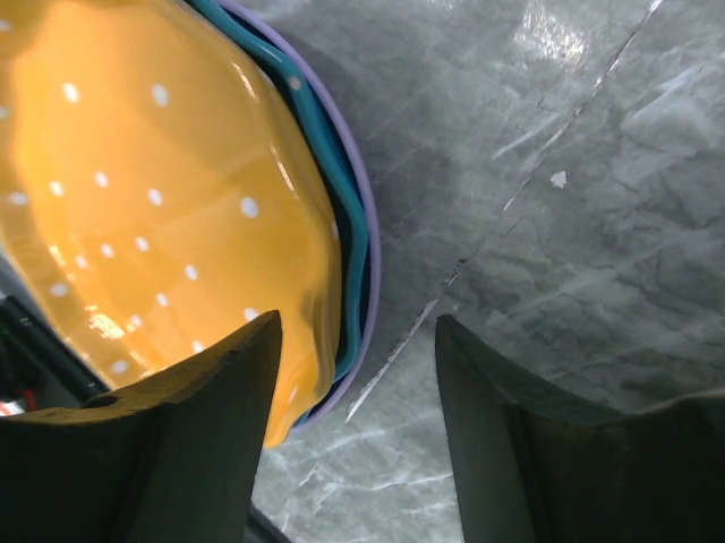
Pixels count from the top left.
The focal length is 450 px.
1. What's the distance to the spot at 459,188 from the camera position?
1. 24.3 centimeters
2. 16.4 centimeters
2. 16.4 centimeters
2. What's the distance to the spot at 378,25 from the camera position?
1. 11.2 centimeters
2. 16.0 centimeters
2. 16.0 centimeters
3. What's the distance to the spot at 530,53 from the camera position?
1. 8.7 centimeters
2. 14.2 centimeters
2. 14.2 centimeters
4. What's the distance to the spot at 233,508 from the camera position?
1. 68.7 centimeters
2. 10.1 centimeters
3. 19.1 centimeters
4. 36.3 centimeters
2. 10.1 centimeters
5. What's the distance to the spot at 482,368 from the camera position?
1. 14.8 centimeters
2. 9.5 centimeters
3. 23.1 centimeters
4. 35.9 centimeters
2. 9.5 centimeters
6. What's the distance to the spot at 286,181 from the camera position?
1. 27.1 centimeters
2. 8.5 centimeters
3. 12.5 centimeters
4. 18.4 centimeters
3. 12.5 centimeters
